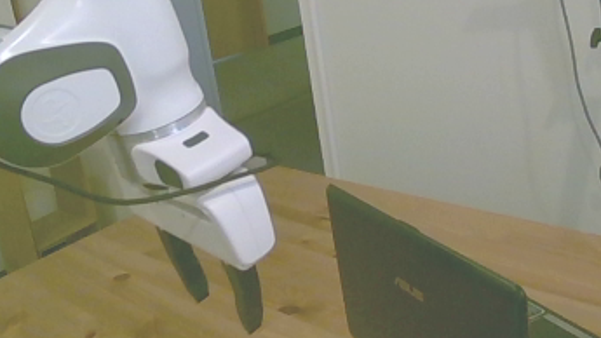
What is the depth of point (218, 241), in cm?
57.4
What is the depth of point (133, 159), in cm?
56.5
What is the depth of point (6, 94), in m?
0.47
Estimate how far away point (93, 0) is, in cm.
51.2
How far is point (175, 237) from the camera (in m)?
0.67
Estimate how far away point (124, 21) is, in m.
0.52
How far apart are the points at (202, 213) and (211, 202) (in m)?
0.04
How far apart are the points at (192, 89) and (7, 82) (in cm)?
15.0
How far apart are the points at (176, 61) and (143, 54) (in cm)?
3.0
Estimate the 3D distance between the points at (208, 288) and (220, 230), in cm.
17.3
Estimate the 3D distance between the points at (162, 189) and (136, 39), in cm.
13.8
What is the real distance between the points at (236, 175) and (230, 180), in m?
0.007
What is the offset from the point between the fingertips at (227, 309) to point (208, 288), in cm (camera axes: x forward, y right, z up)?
3.0, -2.5, 1.2
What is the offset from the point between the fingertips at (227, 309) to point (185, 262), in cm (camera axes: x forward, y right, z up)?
0.7, -4.3, 4.5
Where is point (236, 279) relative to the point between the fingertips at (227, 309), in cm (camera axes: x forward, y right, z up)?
-7.2, 2.1, 5.0
